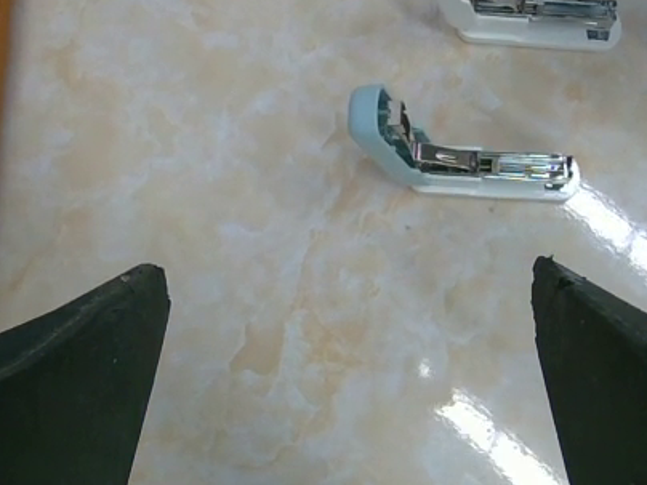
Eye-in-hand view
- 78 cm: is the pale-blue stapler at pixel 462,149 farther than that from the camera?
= no
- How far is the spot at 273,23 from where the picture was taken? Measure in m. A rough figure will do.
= 0.43
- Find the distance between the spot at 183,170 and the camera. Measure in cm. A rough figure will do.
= 42
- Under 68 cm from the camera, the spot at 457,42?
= yes
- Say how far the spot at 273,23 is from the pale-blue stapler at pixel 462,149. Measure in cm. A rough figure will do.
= 17
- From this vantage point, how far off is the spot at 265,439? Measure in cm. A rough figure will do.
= 38
